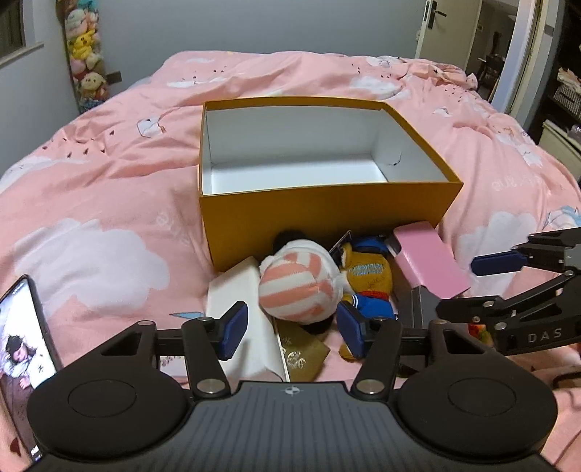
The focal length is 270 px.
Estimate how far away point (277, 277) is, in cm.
19.8
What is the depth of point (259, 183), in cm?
39.0
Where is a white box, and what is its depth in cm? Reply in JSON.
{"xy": [243, 290], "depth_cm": 24.4}
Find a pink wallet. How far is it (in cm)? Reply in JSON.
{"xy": [429, 261], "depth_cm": 27.6}
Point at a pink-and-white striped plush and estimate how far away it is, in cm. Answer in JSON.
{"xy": [301, 283], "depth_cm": 19.4}
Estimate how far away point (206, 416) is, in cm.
4.9
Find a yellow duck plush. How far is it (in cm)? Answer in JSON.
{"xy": [367, 279], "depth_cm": 26.5}
